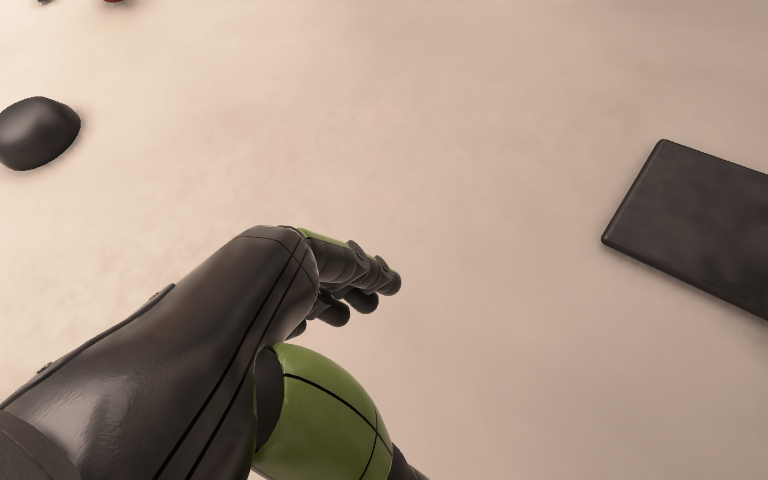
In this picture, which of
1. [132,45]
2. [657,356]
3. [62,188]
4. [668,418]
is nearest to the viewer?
[668,418]

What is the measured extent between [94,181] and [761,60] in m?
1.031

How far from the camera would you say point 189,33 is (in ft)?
2.870

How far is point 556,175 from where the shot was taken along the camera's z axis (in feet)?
1.862

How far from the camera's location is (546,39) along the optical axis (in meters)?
0.698

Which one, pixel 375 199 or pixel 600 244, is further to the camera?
pixel 375 199

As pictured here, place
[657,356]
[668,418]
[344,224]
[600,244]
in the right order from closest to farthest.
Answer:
[668,418] < [657,356] < [600,244] < [344,224]

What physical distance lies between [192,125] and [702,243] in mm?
757

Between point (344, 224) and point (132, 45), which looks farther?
point (132, 45)

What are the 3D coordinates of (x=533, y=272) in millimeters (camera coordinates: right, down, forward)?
(177, 39, 507)

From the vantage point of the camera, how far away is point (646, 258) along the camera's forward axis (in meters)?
0.479

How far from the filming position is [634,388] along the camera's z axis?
0.430 metres

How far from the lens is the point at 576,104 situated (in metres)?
0.621

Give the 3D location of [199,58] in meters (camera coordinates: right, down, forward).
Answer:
(-0.357, -0.351, 0.827)

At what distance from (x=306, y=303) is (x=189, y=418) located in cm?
5.3

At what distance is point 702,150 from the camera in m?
0.551

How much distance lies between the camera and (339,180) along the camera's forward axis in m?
0.622

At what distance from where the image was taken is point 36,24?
996 millimetres

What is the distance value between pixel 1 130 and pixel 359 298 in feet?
2.740

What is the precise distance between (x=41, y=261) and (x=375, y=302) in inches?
25.77

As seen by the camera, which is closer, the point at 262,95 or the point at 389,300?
the point at 389,300

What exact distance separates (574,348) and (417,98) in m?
0.434

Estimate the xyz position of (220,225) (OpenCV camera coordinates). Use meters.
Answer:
(-0.236, -0.021, 0.617)
